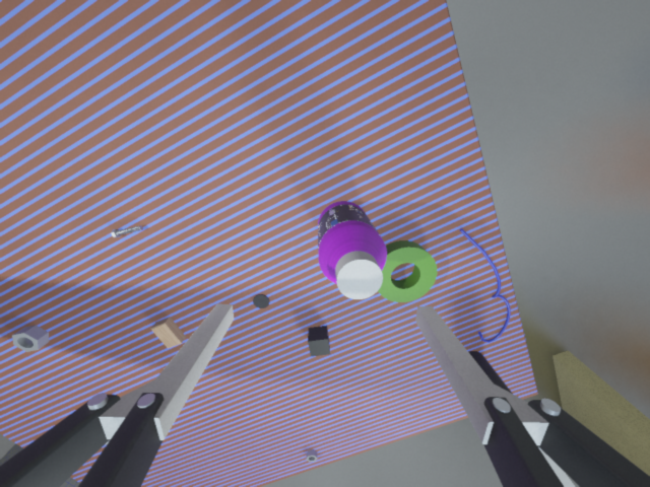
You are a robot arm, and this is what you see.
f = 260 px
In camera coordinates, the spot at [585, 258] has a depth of 42 inches.
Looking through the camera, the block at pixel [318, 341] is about 12 inches away.
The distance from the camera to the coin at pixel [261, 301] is 12 inches.
